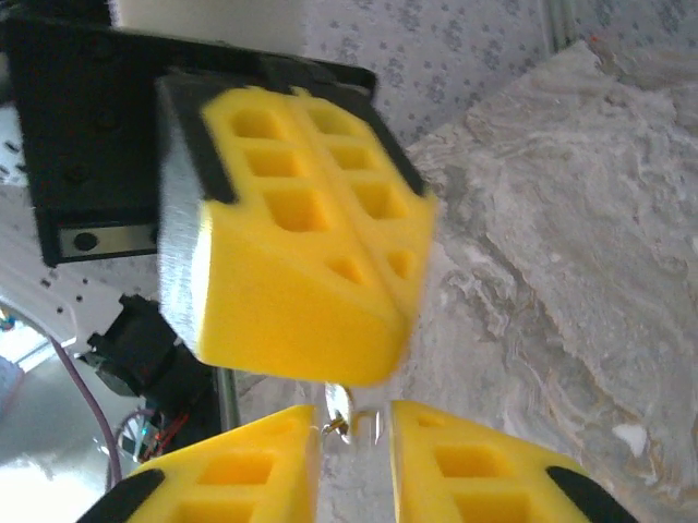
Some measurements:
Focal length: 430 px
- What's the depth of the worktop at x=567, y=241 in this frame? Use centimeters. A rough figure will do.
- 42 cm
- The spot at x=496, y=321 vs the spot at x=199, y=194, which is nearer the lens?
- the spot at x=199, y=194
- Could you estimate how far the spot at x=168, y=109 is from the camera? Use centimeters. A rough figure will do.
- 8 cm
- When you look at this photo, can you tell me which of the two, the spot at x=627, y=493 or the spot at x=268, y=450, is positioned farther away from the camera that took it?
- the spot at x=627, y=493
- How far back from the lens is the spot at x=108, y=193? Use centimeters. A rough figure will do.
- 11 cm
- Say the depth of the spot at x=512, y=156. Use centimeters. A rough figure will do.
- 56 cm
